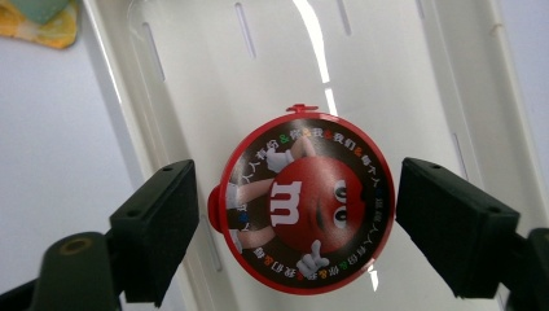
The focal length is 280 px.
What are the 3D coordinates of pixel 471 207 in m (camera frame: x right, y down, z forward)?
(0.047, 0.012, 0.066)

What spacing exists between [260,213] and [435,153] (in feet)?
0.491

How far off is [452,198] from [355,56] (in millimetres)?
132

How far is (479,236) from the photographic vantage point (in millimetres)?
64

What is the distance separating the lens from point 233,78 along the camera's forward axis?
0.168 meters

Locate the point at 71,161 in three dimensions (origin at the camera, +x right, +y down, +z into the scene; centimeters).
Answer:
(-11.2, 0.3, 15.5)

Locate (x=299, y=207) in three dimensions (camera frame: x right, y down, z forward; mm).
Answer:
(9, 18, 94)

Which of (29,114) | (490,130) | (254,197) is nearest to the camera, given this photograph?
(254,197)

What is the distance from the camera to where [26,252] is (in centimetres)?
15.2

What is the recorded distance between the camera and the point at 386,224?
4.01 inches

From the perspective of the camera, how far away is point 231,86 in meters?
0.168

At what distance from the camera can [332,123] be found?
0.327 ft

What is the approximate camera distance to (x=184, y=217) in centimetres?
8.6

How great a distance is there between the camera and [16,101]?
0.495 feet

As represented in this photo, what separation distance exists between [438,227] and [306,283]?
46 mm

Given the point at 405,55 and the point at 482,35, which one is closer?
the point at 482,35

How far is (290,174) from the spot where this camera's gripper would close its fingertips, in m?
0.018

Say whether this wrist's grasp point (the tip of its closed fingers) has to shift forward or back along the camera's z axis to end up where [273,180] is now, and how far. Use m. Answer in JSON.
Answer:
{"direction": "back", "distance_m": 0.018}

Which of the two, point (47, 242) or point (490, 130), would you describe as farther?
point (490, 130)

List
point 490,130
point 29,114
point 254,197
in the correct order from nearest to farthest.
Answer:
1. point 254,197
2. point 29,114
3. point 490,130

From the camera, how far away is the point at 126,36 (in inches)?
6.12

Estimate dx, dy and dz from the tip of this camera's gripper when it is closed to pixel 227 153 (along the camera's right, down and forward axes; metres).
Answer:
(-0.037, -0.008, 0.055)

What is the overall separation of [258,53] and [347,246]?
12.3 cm

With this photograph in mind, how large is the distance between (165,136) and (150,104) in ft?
0.065

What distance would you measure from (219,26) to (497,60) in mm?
161

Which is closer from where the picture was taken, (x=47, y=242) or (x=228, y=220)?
(x=228, y=220)

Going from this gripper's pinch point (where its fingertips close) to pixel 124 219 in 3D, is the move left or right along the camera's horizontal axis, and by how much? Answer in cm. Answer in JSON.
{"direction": "left", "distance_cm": 4.2}
